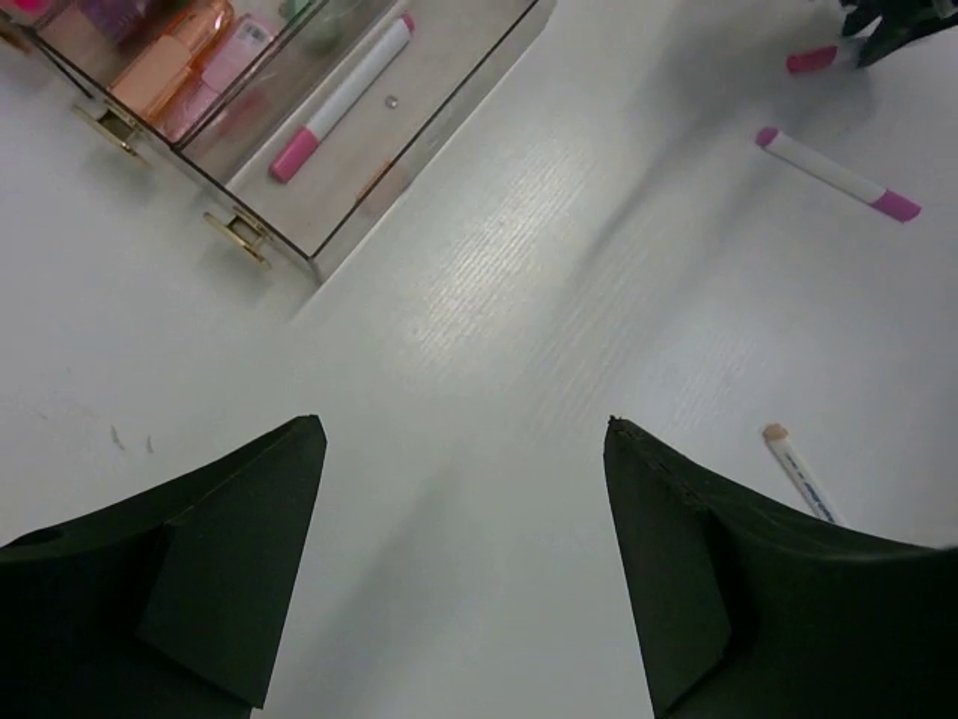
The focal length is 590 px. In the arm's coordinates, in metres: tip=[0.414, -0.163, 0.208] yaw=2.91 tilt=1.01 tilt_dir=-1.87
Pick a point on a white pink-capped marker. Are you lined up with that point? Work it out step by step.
White pink-capped marker: pixel (342, 96)
Spot straight below the gripper: (437, 436)
Offset right in the picture: about -0.056 m
Offset up in the picture: about 0.194 m
Picture right, in the arm's axes = (cos(yaw), sin(yaw)) = (cos(2.91), sin(2.91)) = (-0.973, 0.230)
Picture up, in the arm's axes = (-sin(yaw), cos(yaw)) = (-0.230, -0.973)
Move = offset right * picture right + offset up * picture up = -0.056 * (-0.973, 0.230) + 0.194 * (-0.230, -0.973) = (0.010, -0.202) m
Target = tip + move = (0.414, -0.163) + (0.010, -0.202) = (0.424, -0.365) m
Length of the move = sqrt(0.010^2 + (-0.202)^2) = 0.202 m
Lined up (within 0.02 m)? 0.202 >= 0.02, so no
